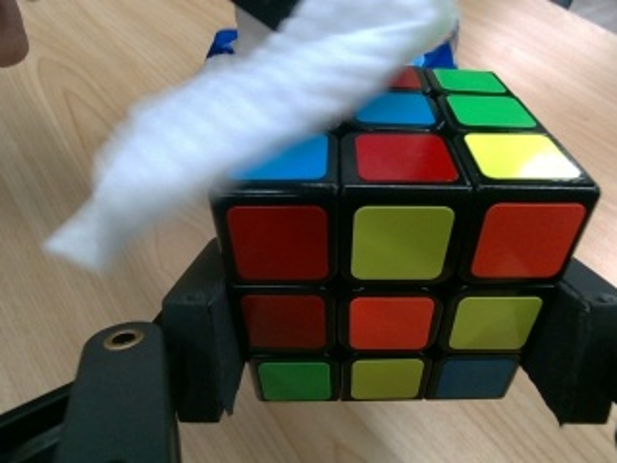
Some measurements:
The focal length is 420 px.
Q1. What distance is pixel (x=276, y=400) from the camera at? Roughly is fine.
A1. Measured from the camera, pixel (x=276, y=400) is 9 centimetres away.

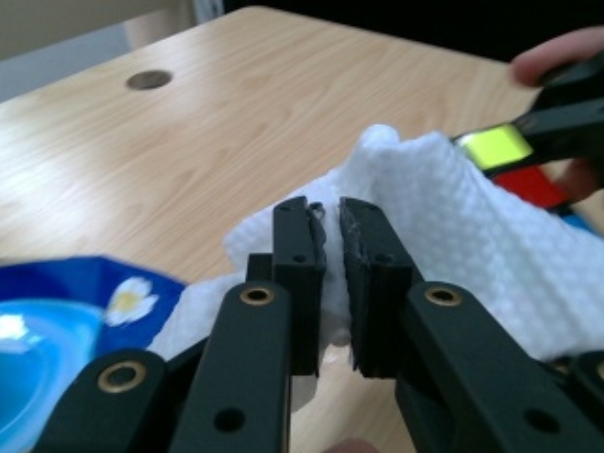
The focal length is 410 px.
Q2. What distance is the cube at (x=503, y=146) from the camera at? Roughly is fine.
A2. Measured from the camera, the cube at (x=503, y=146) is 15 centimetres away.

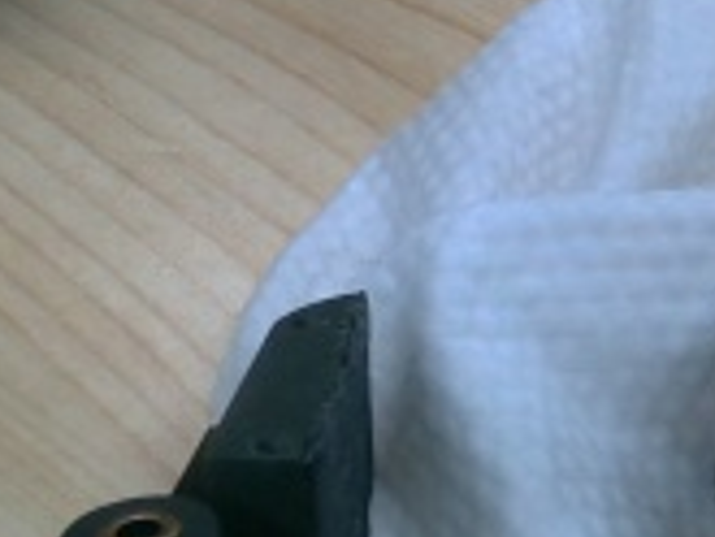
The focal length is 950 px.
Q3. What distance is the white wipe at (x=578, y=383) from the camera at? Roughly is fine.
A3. Measured from the camera, the white wipe at (x=578, y=383) is 10 centimetres away.

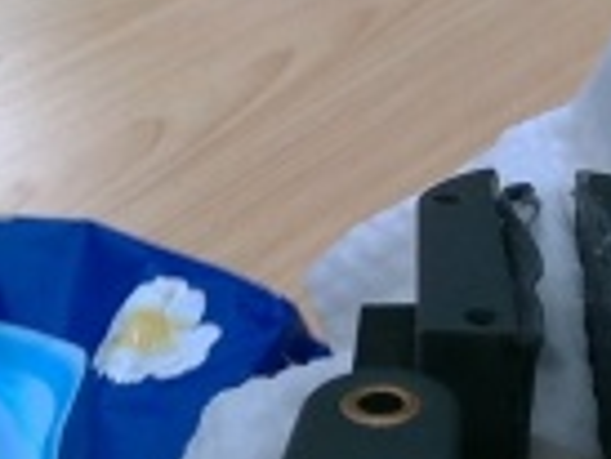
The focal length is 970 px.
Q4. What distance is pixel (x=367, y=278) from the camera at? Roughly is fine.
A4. Measured from the camera, pixel (x=367, y=278) is 13 centimetres away.

